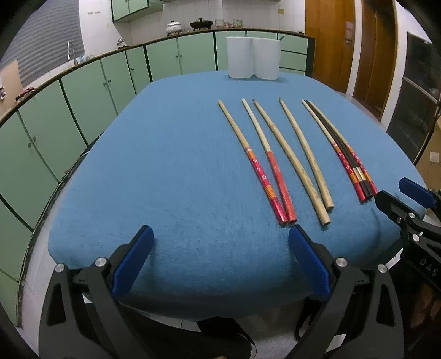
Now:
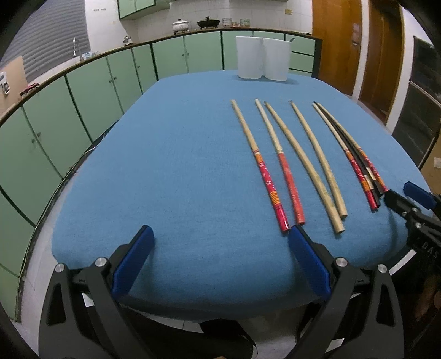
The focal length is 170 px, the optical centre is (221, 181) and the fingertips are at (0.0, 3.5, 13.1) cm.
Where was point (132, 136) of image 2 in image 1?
[125, 137]
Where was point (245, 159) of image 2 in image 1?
[238, 156]
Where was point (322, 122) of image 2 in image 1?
[310, 118]
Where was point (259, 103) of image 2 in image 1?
[245, 102]
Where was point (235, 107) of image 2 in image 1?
[222, 106]
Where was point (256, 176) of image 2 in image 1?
[250, 172]
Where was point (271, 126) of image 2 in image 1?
[259, 124]
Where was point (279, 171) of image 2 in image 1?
[269, 168]
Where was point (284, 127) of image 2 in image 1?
[272, 125]
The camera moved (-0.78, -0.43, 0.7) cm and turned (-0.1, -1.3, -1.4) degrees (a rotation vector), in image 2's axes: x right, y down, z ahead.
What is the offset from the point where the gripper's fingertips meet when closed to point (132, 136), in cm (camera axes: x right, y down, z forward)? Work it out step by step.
In image 1: (125, 137)
Lens distortion: too large to triangulate
Estimated depth ≈ 22.1 cm
Right of the camera ≈ -13.3 cm
Down from the camera ≈ -6.6 cm
Offset = (right, down, depth) - fingertips = (-13.3, -6.6, 22.1) - (0.0, 3.5, 13.1) = (-13.3, -10.1, 9.0) cm
Between the fingers? no
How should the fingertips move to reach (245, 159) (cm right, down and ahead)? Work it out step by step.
In image 1: (238, 156)
Lens distortion: small
With the camera's turn undone = (238, 156) rotated by (0.1, 1.3, 1.4) degrees = (243, 156)
Parallax in y = 156 - 159 = -3 px, too small to triangulate
Estimated depth ≈ 16.8 cm
Right of the camera = (x - centre x) × depth / focal length = (245 - 221) × 16.8 / 170 = 2.4 cm
Down from the camera = (y - centre y) × depth / focal length = (159 - 181) × 16.8 / 170 = -2.2 cm
Offset = (right, down, depth) - fingertips = (2.4, -2.2, 16.8) - (0.0, 3.5, 13.1) = (2.4, -5.7, 3.7) cm
Between the fingers? no
